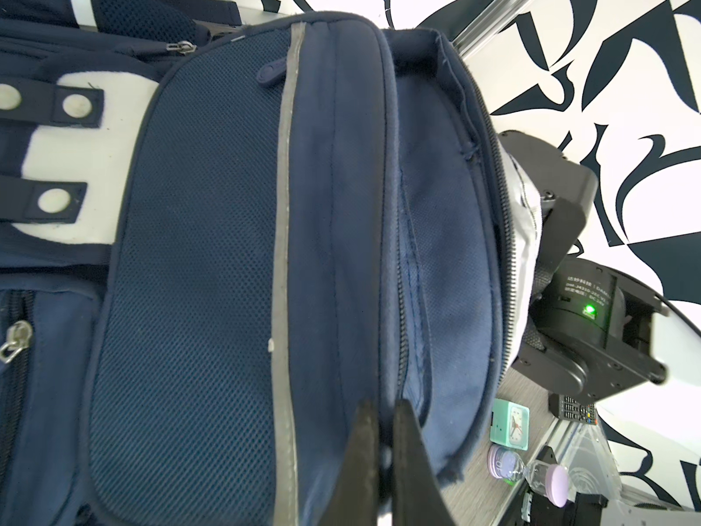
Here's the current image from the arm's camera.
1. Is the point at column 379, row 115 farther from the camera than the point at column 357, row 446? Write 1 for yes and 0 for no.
1
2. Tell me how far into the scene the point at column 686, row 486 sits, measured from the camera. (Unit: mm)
From the lens, the point at column 686, row 486 is about 565 millimeters away.
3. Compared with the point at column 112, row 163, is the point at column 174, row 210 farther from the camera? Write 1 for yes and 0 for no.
0
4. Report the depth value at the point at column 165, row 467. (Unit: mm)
From the viewpoint of this photo, the point at column 165, row 467 is 129 millimeters away.
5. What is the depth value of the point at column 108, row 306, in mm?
The point at column 108, row 306 is at a depth of 158 millimeters.
